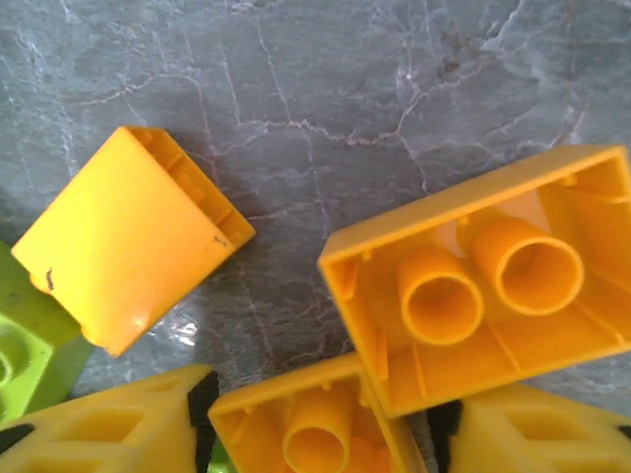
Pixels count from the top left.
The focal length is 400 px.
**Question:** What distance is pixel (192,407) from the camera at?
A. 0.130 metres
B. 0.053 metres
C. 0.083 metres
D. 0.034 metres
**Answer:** C. 0.083 metres

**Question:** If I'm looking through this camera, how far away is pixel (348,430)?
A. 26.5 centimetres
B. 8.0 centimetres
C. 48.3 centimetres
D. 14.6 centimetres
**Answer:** B. 8.0 centimetres

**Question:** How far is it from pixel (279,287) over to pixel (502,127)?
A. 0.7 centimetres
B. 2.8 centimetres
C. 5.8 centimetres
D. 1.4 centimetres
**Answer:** C. 5.8 centimetres

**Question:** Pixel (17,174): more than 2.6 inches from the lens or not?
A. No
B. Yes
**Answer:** B. Yes

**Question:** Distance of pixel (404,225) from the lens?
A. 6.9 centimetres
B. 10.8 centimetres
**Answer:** A. 6.9 centimetres

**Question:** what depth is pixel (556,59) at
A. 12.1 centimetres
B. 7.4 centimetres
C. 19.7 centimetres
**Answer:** B. 7.4 centimetres

